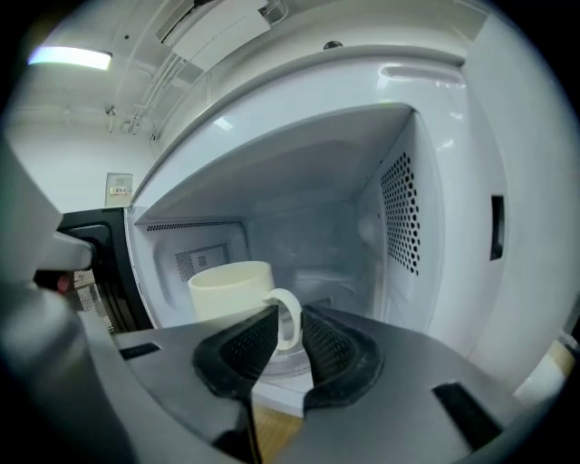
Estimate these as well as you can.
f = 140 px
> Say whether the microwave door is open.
Yes, it is open.
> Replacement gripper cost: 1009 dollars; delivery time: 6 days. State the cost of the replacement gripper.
The replacement gripper costs 1009 dollars.
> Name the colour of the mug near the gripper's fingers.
Cream or off-white
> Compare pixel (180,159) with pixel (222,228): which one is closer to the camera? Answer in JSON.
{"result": "pixel (180,159)"}
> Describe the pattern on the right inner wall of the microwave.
It has a patch of small, dark round holes arranged in a grid.
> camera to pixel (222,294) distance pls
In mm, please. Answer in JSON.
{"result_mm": 96}
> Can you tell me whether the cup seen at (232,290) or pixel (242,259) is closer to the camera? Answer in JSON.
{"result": "cup seen at (232,290)"}
